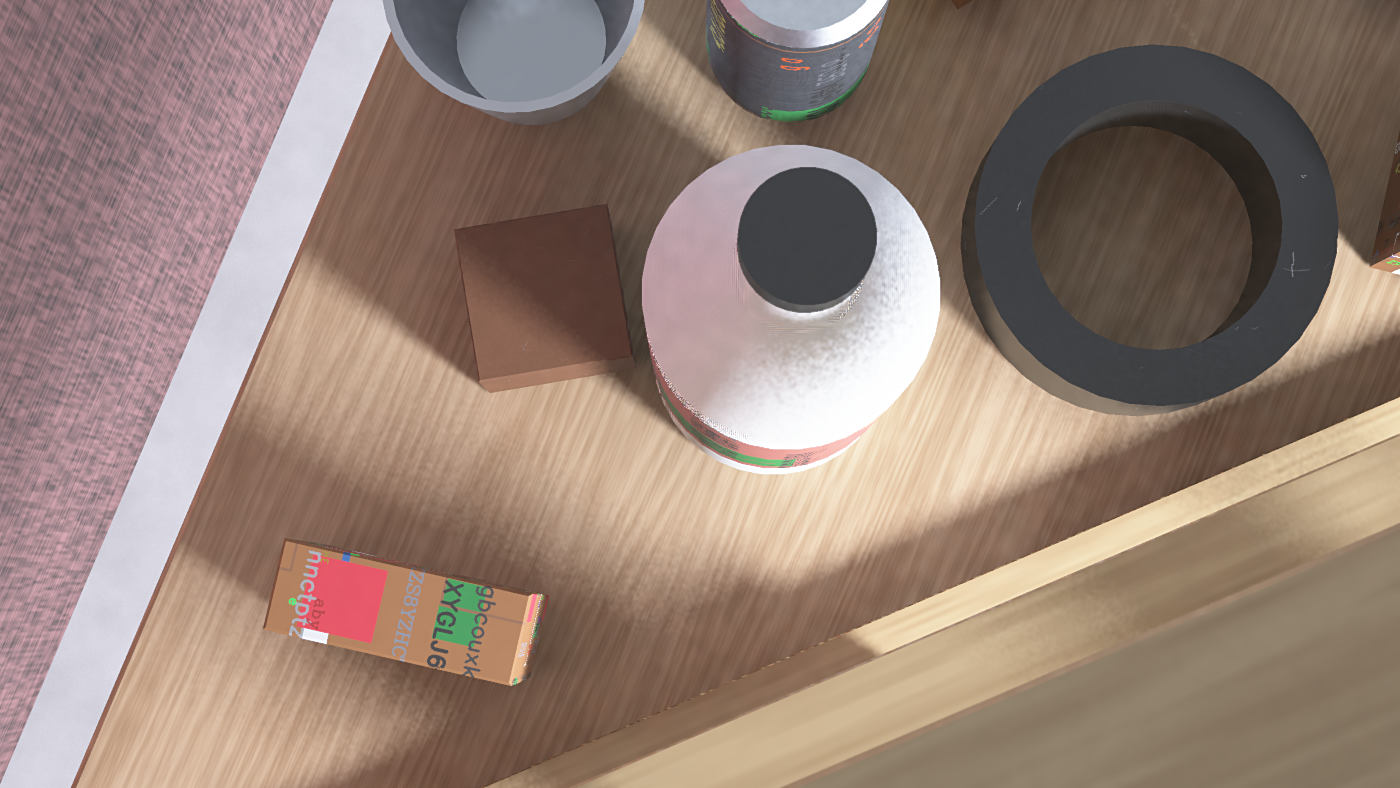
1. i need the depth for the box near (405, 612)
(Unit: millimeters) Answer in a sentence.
It's about 828 mm away.
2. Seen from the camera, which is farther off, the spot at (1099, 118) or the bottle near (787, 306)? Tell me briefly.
The spot at (1099, 118), I'd say.
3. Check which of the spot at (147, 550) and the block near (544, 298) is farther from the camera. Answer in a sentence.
That's the spot at (147, 550).
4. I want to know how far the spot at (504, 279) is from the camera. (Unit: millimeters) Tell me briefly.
882 mm from the camera.
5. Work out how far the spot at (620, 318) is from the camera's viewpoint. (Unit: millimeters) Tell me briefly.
Around 881 mm.
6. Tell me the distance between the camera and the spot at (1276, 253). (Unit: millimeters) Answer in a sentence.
It's about 886 mm away.
